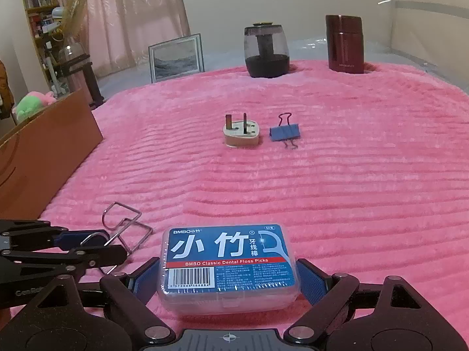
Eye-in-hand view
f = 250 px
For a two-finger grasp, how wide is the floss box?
70 millimeters
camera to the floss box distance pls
124 millimeters
